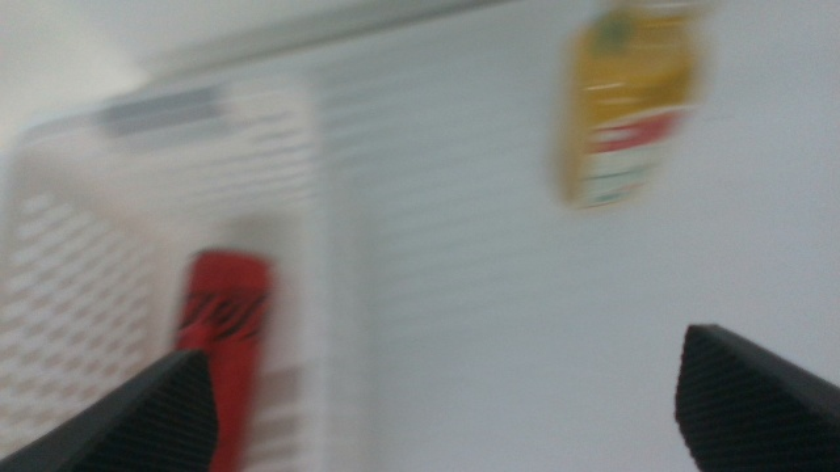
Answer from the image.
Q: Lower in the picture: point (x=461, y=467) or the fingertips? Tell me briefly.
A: Point (x=461, y=467) is lower in the picture.
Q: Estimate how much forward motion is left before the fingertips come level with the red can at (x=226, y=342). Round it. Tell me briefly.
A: 22 cm ahead.
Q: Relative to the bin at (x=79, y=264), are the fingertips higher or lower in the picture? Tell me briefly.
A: In the picture, the fingertips appear lower than the bin at (x=79, y=264).
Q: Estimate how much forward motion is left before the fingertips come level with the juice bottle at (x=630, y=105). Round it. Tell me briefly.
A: 20 cm ahead.
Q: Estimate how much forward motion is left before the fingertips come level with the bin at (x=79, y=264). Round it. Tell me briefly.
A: 24 cm ahead.
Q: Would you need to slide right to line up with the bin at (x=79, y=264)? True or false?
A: false
